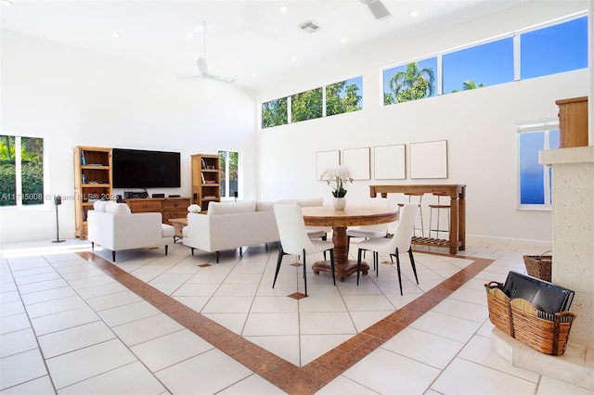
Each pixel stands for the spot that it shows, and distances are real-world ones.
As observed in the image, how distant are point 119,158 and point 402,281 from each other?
6493 mm

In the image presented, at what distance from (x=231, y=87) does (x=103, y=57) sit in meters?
3.33

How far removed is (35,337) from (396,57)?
730 centimetres

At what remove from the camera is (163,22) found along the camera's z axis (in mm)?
5918

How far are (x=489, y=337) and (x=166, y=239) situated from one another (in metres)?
4.36

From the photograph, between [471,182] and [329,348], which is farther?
[471,182]

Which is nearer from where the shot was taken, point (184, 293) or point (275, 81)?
point (184, 293)

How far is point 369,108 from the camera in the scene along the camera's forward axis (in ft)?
24.3

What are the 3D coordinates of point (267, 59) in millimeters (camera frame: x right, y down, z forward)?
(-699, -3294, 7875)

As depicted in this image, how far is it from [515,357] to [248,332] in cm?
167

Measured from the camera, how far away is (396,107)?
275 inches

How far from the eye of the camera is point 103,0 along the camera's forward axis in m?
5.14

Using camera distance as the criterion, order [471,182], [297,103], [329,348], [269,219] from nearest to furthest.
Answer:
[329,348]
[269,219]
[471,182]
[297,103]

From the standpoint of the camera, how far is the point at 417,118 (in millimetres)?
6695

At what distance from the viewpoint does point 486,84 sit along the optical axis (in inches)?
233

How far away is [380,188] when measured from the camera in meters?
5.77

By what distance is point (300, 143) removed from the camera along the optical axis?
350 inches

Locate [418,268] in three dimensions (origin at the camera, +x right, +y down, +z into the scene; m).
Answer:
(1.52, 0.89, 4.14)

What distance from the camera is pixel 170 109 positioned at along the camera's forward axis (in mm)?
8281

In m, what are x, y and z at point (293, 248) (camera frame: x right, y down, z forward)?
(-0.03, 0.50, 3.25)

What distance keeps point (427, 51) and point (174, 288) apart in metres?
6.33

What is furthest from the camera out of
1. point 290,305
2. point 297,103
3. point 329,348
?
point 297,103

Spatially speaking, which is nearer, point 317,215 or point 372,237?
point 317,215
